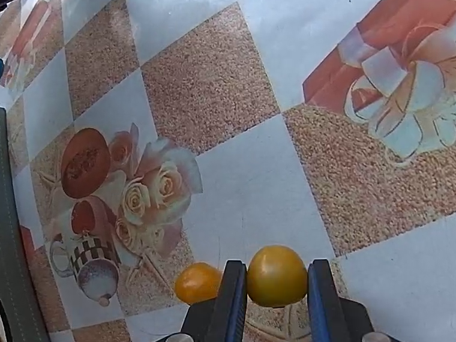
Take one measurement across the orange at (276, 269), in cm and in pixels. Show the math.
Physical size: about 2.0 cm
Opposite edges: (276, 245), (276, 306)
Size in pixels = 306 - 245 = 61 px
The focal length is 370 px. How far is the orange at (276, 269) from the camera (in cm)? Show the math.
Depth = focal length * physical size / size in pixels = 370 * 2.0 / 61 = 12.1 cm
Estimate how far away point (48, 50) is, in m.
0.23
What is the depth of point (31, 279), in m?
0.24
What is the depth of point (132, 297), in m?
0.19
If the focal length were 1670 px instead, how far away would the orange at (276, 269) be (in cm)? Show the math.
Depth = focal length * physical size / size in pixels = 1670 * 2.0 / 61 = 54.8 cm
